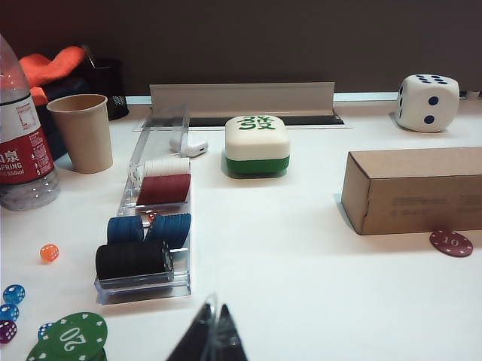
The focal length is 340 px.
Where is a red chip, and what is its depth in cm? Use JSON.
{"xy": [449, 242], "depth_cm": 34.1}
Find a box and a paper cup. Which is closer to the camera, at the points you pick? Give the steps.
Box: pixel (405, 191), depth ~ 33.3 cm
Paper cup: pixel (79, 114), depth ~ 42.8 cm
Depths: 33.3 < 42.8
Closer: box
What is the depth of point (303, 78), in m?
0.711
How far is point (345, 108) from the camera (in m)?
0.702
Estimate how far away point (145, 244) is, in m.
0.284
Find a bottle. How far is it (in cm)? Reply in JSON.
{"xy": [28, 180], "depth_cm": 38.5}
